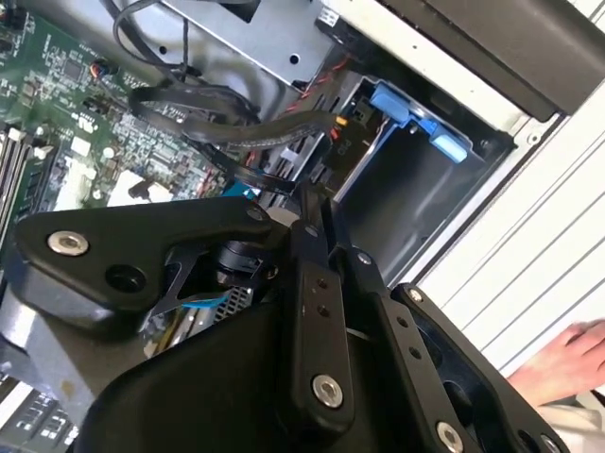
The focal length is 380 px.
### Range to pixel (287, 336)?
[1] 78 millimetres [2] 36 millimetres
1

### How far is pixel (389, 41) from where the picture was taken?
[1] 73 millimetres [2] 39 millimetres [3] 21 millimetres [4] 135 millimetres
4

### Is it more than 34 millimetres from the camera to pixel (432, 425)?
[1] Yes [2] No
1

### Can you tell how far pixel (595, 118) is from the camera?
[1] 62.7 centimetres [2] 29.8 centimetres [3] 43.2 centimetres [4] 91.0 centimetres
2

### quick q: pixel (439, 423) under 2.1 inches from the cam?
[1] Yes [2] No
2

